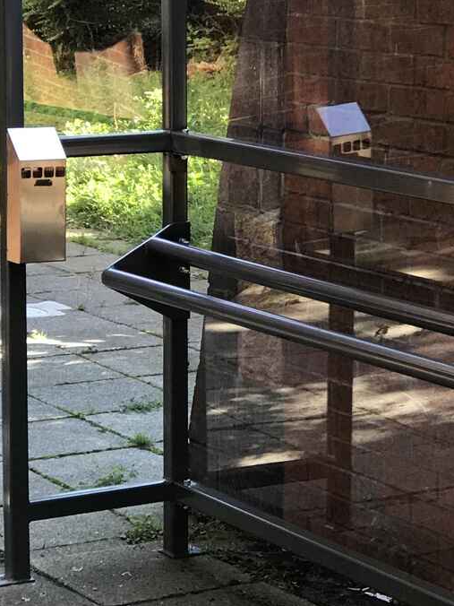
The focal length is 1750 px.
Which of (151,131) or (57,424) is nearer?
(151,131)

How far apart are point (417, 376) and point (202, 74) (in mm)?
1694

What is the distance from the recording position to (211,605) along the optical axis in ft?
15.7

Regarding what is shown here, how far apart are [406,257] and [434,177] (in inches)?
12.8

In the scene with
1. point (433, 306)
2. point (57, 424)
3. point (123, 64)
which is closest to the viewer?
point (433, 306)

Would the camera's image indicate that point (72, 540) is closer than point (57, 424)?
Yes

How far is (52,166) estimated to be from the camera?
15.6 ft

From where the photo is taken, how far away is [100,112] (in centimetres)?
532

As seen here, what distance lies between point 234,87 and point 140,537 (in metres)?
1.38

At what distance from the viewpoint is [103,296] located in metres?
9.18

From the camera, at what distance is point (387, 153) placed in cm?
450

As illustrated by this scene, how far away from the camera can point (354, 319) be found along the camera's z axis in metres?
4.81

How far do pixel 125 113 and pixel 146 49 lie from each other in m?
0.20

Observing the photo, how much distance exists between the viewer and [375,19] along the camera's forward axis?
15.1ft

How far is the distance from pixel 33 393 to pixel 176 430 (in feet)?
6.44

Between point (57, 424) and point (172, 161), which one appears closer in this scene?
point (172, 161)

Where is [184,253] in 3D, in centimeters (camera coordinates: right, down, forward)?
(-12, -14, 499)

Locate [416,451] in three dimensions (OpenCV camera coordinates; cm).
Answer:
(50, 39, 466)

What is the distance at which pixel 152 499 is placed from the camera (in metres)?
5.13

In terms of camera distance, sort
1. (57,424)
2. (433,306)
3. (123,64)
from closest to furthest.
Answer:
(433,306) < (123,64) < (57,424)

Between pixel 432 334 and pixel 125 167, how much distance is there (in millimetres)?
2640

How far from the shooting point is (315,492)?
5035 millimetres

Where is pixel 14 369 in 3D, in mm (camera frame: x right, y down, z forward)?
(-589, 184, 4918)
